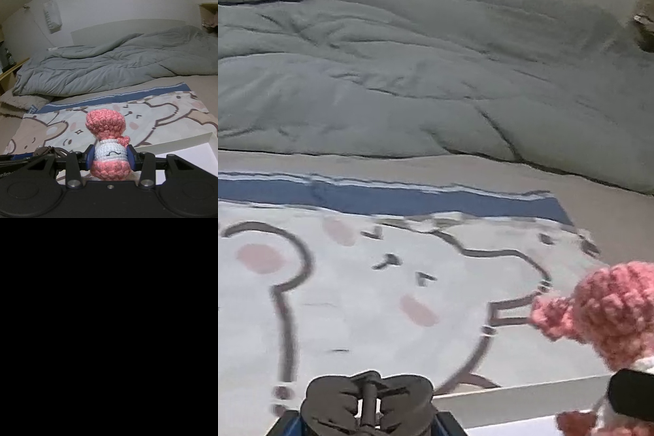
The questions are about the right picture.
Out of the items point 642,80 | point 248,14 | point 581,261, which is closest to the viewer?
point 581,261

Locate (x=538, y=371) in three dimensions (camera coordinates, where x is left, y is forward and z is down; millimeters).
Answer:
(-108, 476, 153)

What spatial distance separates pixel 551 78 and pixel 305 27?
53.9 cm

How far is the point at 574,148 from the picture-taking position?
95.7 centimetres

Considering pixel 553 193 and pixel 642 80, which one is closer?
pixel 553 193

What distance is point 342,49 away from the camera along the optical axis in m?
0.853

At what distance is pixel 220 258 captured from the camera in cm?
45.1

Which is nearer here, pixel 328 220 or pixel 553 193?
pixel 328 220

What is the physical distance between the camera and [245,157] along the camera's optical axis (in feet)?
2.158

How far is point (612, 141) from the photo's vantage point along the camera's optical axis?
101.3cm

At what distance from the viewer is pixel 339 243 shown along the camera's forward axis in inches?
21.02

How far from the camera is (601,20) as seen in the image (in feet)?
3.996

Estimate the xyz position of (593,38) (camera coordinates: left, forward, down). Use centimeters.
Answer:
(-42.6, 120.5, -48.9)

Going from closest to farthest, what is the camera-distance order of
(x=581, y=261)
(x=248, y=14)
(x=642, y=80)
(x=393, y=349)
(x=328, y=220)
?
(x=393, y=349) → (x=328, y=220) → (x=581, y=261) → (x=248, y=14) → (x=642, y=80)

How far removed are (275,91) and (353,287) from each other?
35.9 centimetres

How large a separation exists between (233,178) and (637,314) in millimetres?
530

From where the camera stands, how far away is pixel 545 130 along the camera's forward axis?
0.923 m

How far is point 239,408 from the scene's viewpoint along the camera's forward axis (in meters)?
0.329

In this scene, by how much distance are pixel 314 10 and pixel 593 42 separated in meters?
0.718

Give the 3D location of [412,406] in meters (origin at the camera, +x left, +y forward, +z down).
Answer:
(0.006, 0.134, 0.054)

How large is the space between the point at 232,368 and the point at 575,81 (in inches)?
39.11

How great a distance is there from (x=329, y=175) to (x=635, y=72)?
3.007ft

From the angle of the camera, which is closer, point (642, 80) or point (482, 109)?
point (482, 109)
